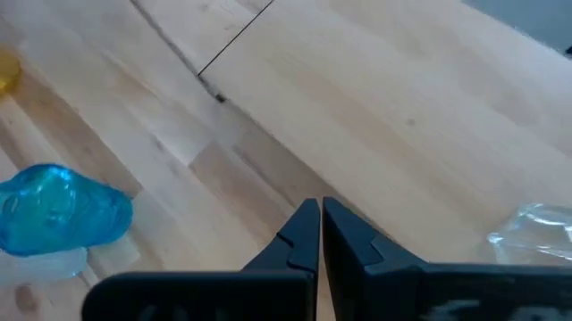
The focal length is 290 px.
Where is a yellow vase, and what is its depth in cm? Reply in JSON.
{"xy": [11, 69], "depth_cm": 34.3}
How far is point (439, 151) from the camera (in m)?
0.219
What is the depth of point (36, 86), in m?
0.346
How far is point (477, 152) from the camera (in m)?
0.214
